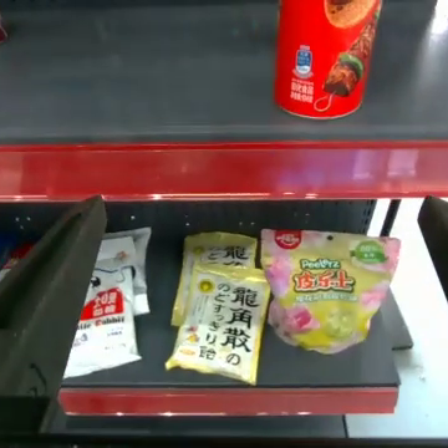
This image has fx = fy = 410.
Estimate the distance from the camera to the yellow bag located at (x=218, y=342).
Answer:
605 mm
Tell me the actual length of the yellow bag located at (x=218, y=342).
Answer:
175 mm
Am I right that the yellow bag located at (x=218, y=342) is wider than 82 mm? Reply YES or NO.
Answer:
YES
